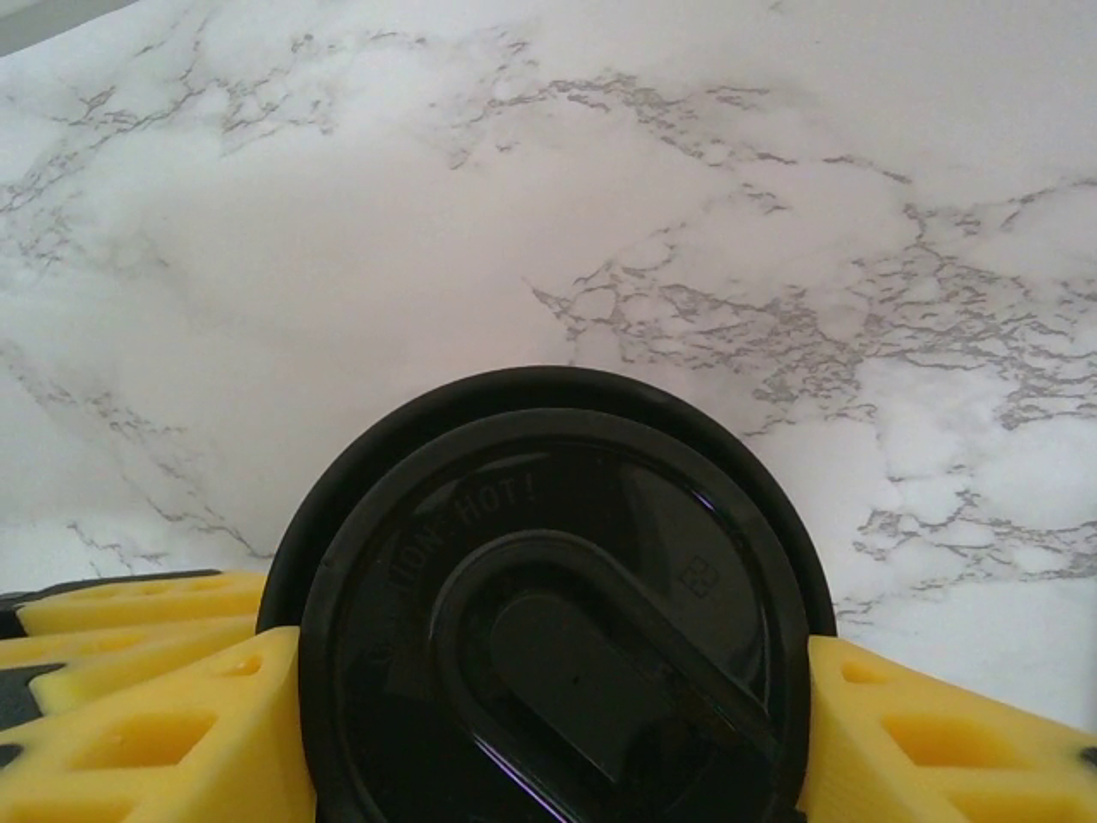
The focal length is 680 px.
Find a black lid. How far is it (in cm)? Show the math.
Position in the image: (554, 590)
Endpoints: (264, 595), (828, 595)
Apparent span = 828 - 264 = 564 px
Actual span: about 8.1 cm
Depth = focal length * actual span / apparent span = 680 * 8.1 / 564 = 9.8 cm
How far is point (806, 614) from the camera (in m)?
0.095
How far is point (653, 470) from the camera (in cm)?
9.5
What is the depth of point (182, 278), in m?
0.230
